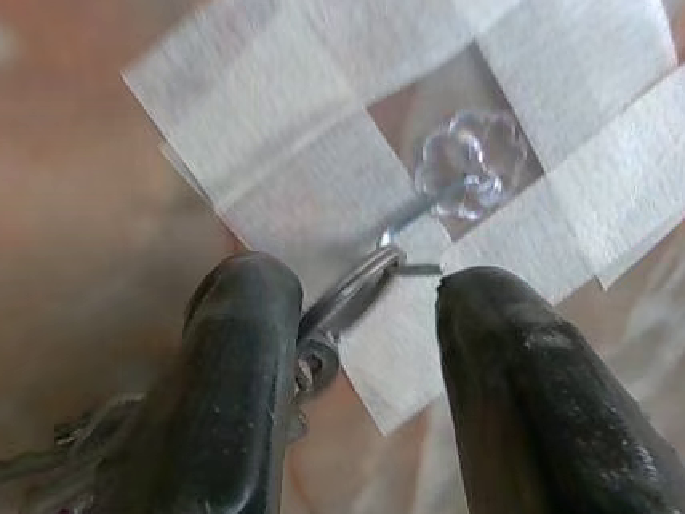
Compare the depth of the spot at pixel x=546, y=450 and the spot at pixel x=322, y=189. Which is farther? the spot at pixel x=322, y=189
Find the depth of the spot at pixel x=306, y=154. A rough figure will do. 12 cm
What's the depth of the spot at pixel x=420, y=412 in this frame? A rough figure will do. 16 cm
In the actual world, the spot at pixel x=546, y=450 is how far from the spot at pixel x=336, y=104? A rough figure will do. 7 cm
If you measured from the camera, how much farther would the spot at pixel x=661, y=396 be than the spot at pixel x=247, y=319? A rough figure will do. 10 cm
